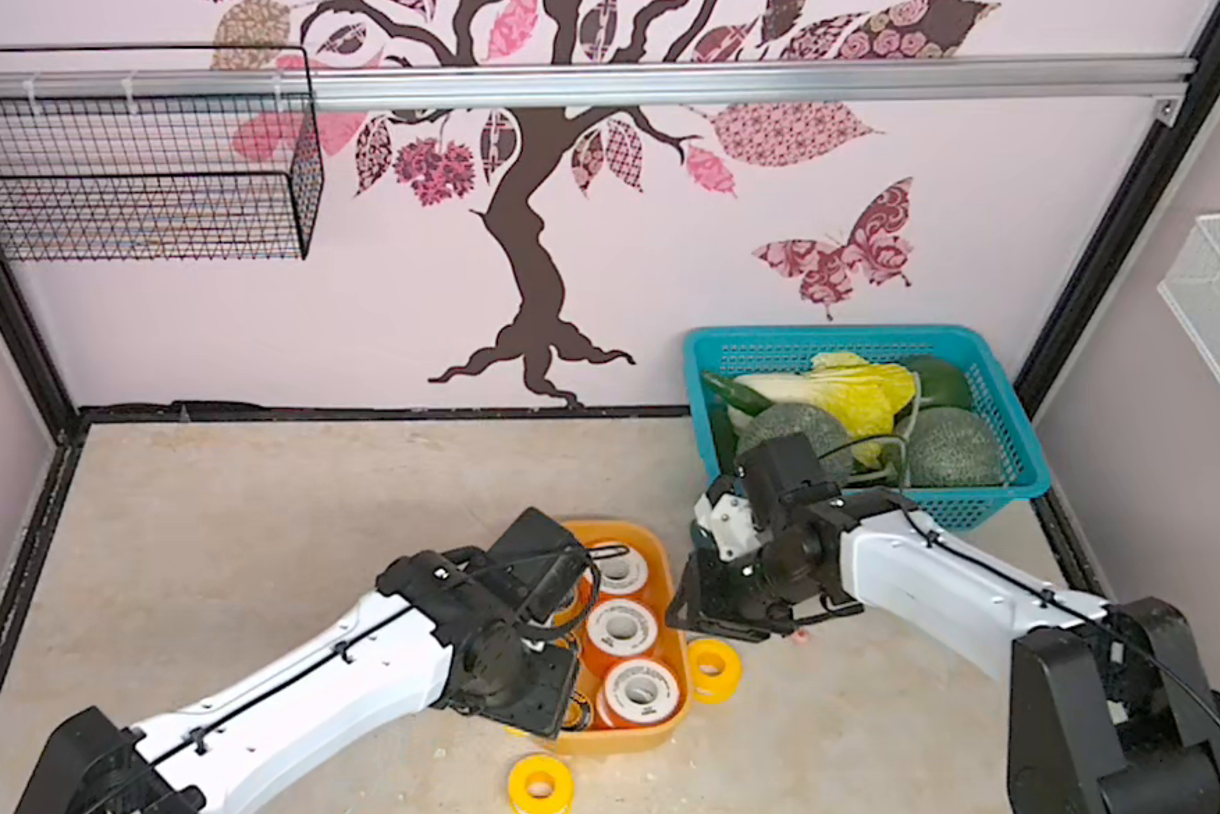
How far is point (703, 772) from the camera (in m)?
0.942
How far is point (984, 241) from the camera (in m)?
1.110
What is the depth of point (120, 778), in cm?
49.4
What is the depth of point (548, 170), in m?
1.055
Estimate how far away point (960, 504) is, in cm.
105.5
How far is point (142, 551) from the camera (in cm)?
111.6
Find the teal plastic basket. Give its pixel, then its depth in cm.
(740, 354), 119.3 cm
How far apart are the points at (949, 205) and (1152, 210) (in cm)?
19.4
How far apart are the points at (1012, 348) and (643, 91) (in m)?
0.580
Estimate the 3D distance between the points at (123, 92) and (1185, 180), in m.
1.022
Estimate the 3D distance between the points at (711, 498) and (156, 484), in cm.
64.4
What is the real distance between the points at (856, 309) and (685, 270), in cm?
21.1
